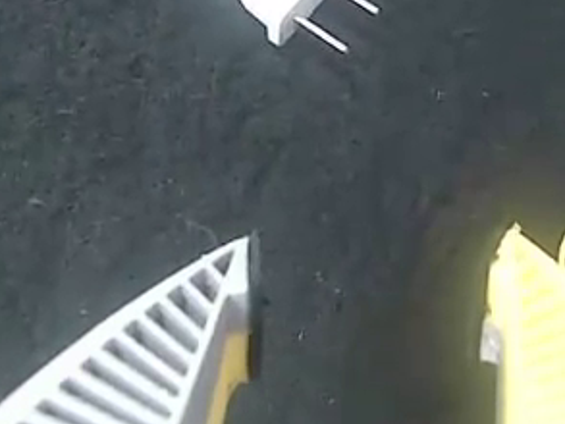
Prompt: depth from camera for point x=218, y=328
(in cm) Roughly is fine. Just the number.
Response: 11

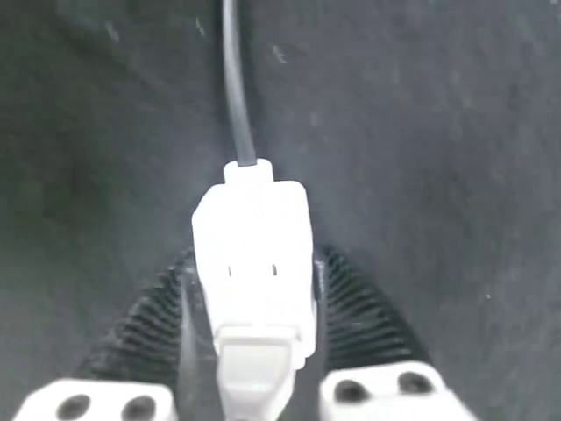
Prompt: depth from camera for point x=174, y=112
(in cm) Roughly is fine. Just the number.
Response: 11

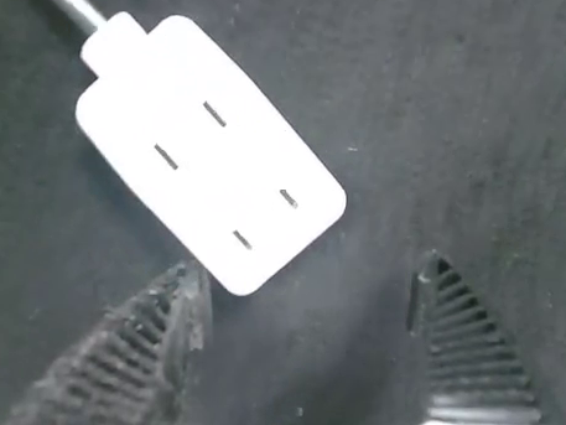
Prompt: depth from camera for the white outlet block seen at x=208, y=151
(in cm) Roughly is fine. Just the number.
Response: 11

